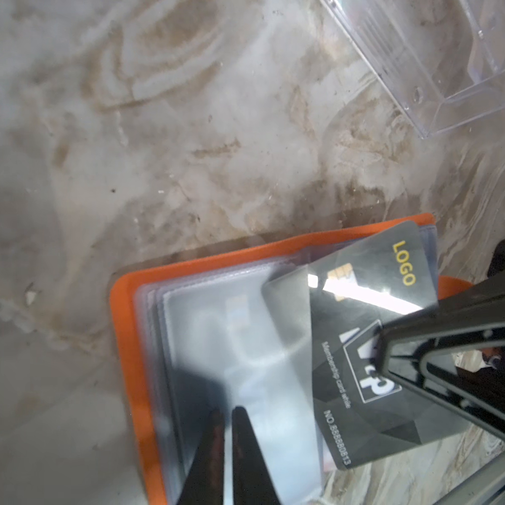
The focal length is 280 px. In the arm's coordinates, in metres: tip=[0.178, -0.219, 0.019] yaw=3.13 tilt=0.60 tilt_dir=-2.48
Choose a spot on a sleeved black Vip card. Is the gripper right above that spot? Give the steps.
Sleeved black Vip card: pixel (371, 285)
Where the gripper would land: (207, 407)
Offset right in the picture ~ 0.054 m
Offset up in the picture ~ 0.043 m
Picture right, in the arm's axes = (cos(yaw), sin(yaw)) = (cos(3.13), sin(3.13)) = (-1.000, 0.012)
Picture up, in the arm's axes = (-sin(yaw), cos(yaw)) = (-0.012, -1.000)
Move = offset right * picture right + offset up * picture up = 0.054 * (-1.000, 0.012) + 0.043 * (-0.012, -1.000) = (-0.055, -0.042) m
Goal = tip + move = (0.178, -0.219) + (-0.055, -0.042) = (0.123, -0.261) m
Distance to move = sqrt((-0.055)**2 + (-0.042)**2) = 0.069 m
Lined up (within 0.02 m)? 0.069 >= 0.02, so no
